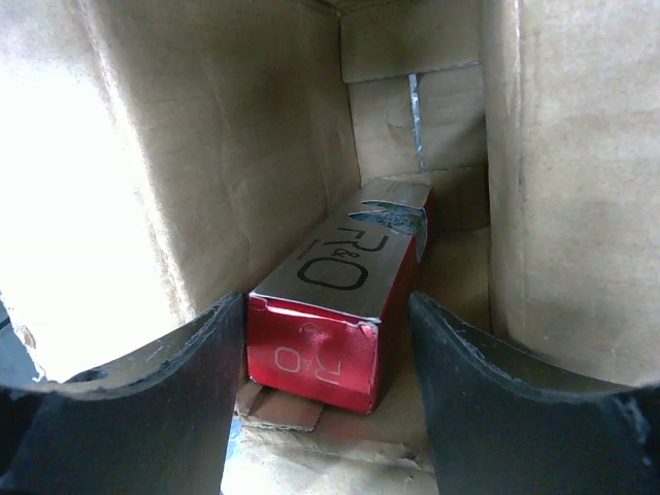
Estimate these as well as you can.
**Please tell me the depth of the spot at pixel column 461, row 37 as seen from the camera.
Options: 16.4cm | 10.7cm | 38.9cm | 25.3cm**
25.3cm

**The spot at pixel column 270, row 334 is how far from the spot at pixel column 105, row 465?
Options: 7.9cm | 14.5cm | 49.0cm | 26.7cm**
7.9cm

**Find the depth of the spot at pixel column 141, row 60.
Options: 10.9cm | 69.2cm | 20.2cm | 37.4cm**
10.9cm

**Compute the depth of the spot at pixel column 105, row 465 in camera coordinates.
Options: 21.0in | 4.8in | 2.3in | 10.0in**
2.3in

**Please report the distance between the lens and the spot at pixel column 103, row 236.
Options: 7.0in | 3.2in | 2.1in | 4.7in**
4.7in

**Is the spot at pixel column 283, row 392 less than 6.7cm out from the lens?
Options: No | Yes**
No

